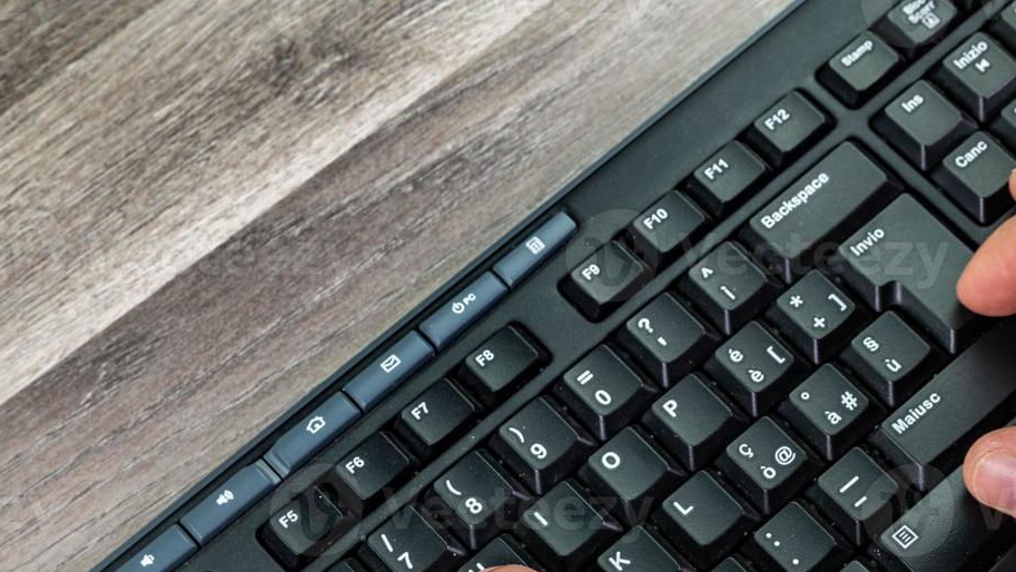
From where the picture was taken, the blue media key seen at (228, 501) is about 46.2cm away.
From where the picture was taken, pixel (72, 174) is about 50.8cm away.
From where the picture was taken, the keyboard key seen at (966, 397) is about 47.3cm away.
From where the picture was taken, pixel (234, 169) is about 51.0cm away.
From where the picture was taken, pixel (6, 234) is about 50.4cm away.
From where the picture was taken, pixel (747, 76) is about 49.4cm away.
